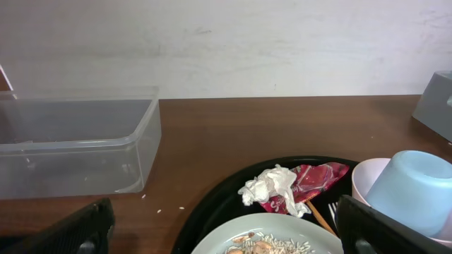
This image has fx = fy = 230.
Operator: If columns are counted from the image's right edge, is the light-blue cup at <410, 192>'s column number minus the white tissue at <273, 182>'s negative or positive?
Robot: Negative.
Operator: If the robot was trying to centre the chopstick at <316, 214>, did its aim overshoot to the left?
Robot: Yes.
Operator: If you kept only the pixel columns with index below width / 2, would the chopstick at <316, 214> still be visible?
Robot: No.
